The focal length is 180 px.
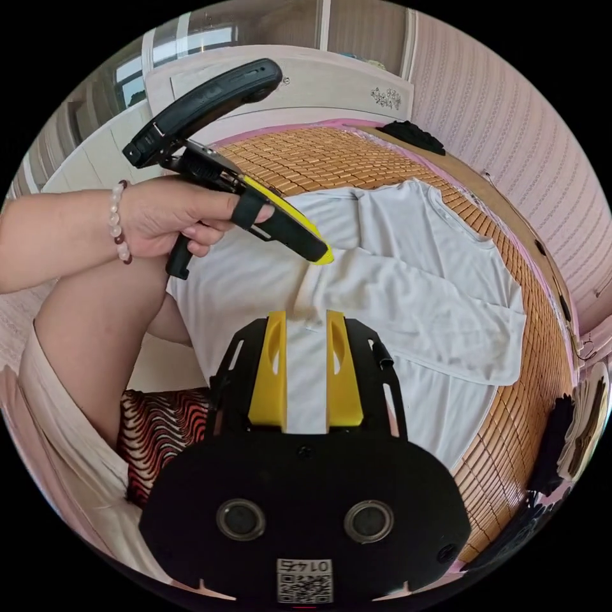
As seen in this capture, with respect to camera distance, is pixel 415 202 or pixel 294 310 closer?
pixel 294 310

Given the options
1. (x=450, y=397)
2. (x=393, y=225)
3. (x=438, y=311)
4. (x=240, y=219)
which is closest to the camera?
(x=240, y=219)

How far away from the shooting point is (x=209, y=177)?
3.95 inches

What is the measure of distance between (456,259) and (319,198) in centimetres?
32.3

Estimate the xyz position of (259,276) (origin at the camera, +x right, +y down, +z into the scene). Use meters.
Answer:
(-0.065, -0.050, 0.244)

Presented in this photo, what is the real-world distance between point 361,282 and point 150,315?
382mm

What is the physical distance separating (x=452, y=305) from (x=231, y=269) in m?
0.364

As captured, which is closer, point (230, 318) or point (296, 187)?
point (230, 318)

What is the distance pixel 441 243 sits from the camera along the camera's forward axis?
0.311m

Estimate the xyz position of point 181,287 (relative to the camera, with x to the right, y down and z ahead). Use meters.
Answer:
(-0.217, -0.042, 0.265)

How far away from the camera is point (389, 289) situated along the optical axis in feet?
0.802

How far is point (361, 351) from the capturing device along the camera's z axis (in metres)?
0.085

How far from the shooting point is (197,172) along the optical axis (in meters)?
0.093

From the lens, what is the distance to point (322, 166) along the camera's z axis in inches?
16.91

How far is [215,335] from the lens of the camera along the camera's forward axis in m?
0.225

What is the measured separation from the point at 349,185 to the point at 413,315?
363 millimetres

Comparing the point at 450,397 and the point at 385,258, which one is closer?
the point at 450,397

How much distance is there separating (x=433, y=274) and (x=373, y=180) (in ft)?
1.108

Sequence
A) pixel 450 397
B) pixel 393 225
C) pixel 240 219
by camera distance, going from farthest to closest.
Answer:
pixel 393 225, pixel 450 397, pixel 240 219

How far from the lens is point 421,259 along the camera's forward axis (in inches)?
11.03

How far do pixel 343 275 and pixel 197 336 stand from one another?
0.234 metres

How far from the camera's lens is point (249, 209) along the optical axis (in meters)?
0.113

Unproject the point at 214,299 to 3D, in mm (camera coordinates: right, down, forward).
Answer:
(-130, -18, 233)
